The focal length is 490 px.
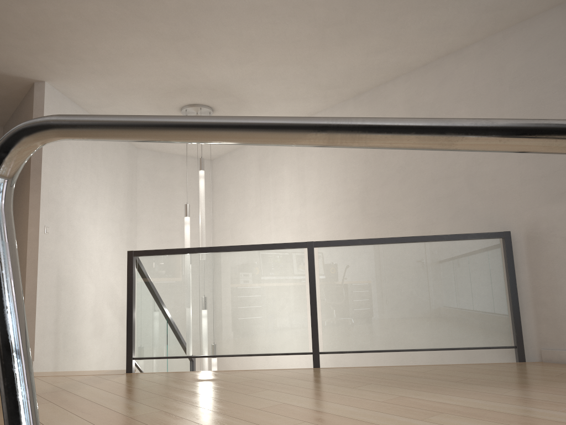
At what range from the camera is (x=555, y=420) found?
2.13m

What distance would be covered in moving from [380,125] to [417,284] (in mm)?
3872

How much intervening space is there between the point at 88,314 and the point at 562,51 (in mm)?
5086

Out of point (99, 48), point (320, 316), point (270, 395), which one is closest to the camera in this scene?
point (270, 395)

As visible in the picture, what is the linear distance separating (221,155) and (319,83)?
2819 mm

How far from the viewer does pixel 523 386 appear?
2848mm

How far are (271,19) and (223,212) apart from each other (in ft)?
12.9

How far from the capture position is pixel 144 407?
2.71 metres

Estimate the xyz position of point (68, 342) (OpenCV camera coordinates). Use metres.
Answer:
(-2.13, 1.29, 4.88)

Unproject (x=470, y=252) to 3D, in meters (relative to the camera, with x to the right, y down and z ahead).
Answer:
(1.50, 0.31, 3.91)

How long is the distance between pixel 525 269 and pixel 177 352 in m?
2.86

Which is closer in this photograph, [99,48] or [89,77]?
[99,48]

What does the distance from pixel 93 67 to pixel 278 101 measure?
1949 mm

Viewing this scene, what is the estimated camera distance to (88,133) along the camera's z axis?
0.25 metres

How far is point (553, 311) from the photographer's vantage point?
3.67 m

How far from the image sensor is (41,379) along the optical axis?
3.85 m

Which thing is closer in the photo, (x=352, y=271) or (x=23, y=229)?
(x=352, y=271)

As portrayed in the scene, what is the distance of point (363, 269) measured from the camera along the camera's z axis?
3.97 meters

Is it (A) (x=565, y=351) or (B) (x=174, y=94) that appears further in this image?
(B) (x=174, y=94)

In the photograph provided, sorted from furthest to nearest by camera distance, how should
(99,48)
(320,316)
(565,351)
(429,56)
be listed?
(320,316), (429,56), (99,48), (565,351)

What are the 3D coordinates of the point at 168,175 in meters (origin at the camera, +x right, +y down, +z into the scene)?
(-1.68, -0.54, 7.19)

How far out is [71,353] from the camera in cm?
491

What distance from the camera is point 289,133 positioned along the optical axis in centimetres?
24
